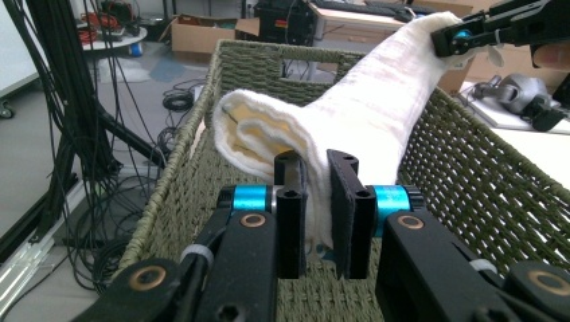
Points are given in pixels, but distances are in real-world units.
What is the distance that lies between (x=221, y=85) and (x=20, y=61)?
83.78 inches

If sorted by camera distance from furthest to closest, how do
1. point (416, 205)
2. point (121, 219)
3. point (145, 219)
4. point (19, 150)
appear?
point (19, 150) → point (121, 219) → point (145, 219) → point (416, 205)

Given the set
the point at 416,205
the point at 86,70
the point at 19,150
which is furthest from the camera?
the point at 19,150

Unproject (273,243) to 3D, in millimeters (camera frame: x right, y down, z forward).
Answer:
(-2, 18, 62)

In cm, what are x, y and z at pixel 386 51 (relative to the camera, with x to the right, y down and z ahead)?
(8.9, -9.4, 25.1)

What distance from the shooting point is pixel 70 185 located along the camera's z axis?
1.098 metres

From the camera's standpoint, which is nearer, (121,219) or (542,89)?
(121,219)

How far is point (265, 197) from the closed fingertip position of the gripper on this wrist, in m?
0.034

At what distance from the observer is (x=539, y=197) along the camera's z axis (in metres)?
0.202

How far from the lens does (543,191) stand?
20.0 cm

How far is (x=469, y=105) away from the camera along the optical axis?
2340 mm

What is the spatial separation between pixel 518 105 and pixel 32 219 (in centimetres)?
299.6

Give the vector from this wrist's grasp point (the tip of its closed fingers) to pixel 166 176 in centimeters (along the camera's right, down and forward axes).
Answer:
(-7.8, 0.3, 5.2)

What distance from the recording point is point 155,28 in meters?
2.695

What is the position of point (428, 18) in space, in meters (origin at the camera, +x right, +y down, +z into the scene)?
(0.129, -0.127, 0.258)

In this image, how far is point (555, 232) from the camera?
0.626 ft

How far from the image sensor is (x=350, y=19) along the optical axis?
1.364m

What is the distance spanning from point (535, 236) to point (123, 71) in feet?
8.069

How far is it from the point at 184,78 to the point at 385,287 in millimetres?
2354

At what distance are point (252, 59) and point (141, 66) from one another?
7.363 feet

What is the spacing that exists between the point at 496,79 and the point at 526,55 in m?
0.423

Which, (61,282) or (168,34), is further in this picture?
(168,34)

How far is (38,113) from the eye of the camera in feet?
5.434

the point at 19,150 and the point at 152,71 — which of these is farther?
the point at 152,71

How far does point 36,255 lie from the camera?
93.7 cm

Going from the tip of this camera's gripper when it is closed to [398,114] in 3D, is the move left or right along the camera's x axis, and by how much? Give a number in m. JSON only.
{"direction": "right", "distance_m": 0.072}

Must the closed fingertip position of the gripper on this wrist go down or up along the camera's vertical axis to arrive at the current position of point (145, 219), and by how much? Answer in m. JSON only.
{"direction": "down", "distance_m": 0.022}
